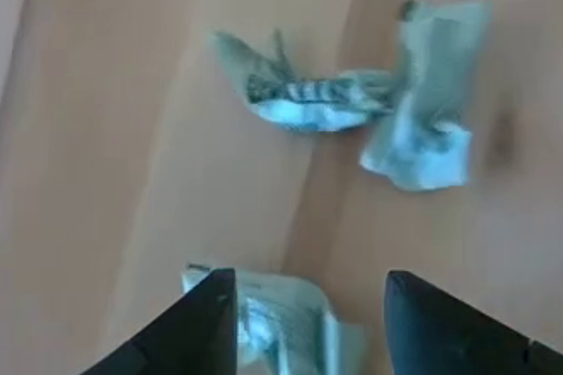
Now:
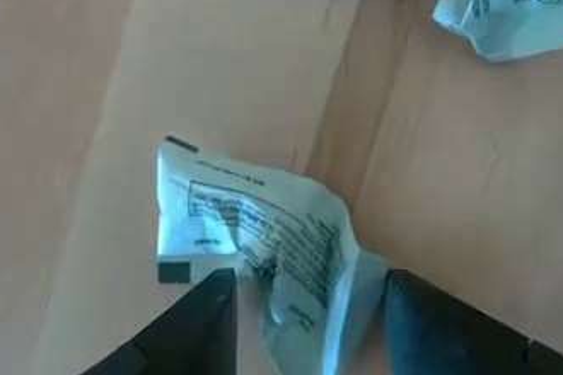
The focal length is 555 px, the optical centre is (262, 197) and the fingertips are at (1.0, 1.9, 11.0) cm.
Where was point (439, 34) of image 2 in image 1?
[369, 174]
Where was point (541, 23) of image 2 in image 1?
[433, 168]
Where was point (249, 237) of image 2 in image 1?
[258, 327]
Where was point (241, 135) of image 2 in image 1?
[233, 252]
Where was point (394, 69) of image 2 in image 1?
[342, 197]
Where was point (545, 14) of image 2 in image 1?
[435, 162]
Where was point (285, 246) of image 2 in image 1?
[285, 330]
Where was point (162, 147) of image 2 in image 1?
[187, 273]
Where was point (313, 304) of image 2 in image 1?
[313, 371]
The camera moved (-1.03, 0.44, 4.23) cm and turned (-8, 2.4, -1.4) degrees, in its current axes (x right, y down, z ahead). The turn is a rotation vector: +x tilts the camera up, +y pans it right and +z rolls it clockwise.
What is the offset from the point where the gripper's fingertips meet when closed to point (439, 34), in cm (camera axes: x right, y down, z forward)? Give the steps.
In image 1: (369, 174)
Lens distortion: small
Without the rotation = (369, 174) rotated by (8, -2.4, 1.4) degrees = (348, 98)
Parallax in x = 348 - 439 = -91 px
Pixels from centre = 348 - 262 = 86 px
Depth = (focal length · move right - pixels from centre · move ahead) / parallax = (555 · (-1.03) - 86 · 4.23) / (-91) = (-571.65 - 363.78) / (-91) = -935.43 / (-91) = 10.3 cm
Right of the camera = (x - centre x) · depth / focal length = (439 - 262) · 10.3 / 555 = 3.3 cm
Down from the camera = (y - centre y) · depth / focal length = (34 - 197) · 10.3 / 555 = -3.0 cm
Offset = (right, down, depth) - fingertips = (3.3, -3.0, 10.3) - (1.0, 1.9, 11.0) = (2.3, -4.9, -0.7) cm
Between the fingers? no
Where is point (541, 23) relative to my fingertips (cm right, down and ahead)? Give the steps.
In image 1: (433, 168)
Lens distortion: small
Without the rotation = (433, 168) rotated by (8, -2.4, 1.4) degrees = (412, 94)
Parallax in x = 412 - 541 = -129 px
Pixels from centre = 412 - 262 = 150 px
Depth = (focal length · move right - pixels from centre · move ahead) / parallax = (555 · (-1.03) - 150 · 4.23) / (-129) = (-571.65 - 634.5) / (-129) = -1206.15 / (-129) = 9.4 cm
Right of the camera = (x - centre x) · depth / focal length = (541 - 262) · 9.4 / 555 = 4.7 cm
Down from the camera = (y - centre y) · depth / focal length = (23 - 197) · 9.4 / 555 = -2.9 cm
Offset = (right, down, depth) - fingertips = (4.7, -2.9, 9.4) - (1.0, 1.9, 11.0) = (3.7, -4.8, -1.6) cm
Between the fingers? no
